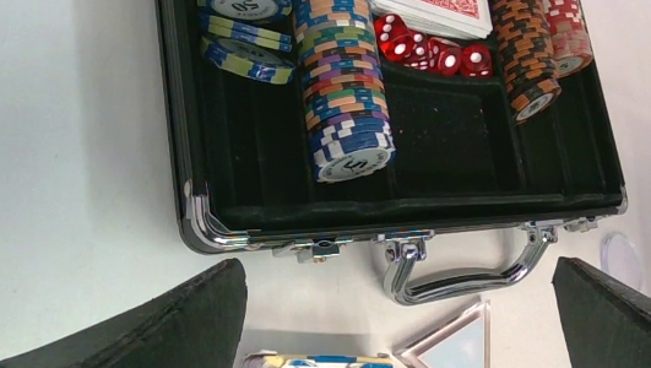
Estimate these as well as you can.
(1) So which is further, the spot at x=472, y=77 or the spot at x=211, y=201? Return JSON.
Solution: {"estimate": "spot at x=472, y=77"}
(2) The spot at x=291, y=336 is how far from the camera (m)? Return JSON.
Solution: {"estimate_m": 0.241}
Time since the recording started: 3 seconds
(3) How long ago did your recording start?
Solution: 3 seconds ago
(4) So how far away from us is the spot at x=50, y=59 in this picture (m)? Return JSON.
Solution: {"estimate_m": 0.226}
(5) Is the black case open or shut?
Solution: Open
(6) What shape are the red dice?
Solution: Cubes with rounded corners
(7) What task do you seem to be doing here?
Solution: Packing or unpacking a poker set
(8) I want to know how far the case handle located at x=460, y=277 is from the camera. (Unit: m) Return JSON.
Solution: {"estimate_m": 0.292}
